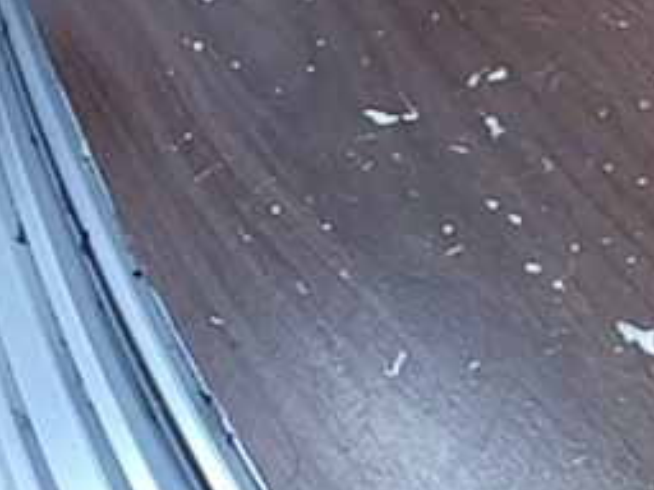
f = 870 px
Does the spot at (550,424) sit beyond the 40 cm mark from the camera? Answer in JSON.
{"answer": false}
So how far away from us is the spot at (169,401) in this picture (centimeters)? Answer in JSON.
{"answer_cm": 26.7}
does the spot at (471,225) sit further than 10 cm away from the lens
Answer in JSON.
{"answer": true}
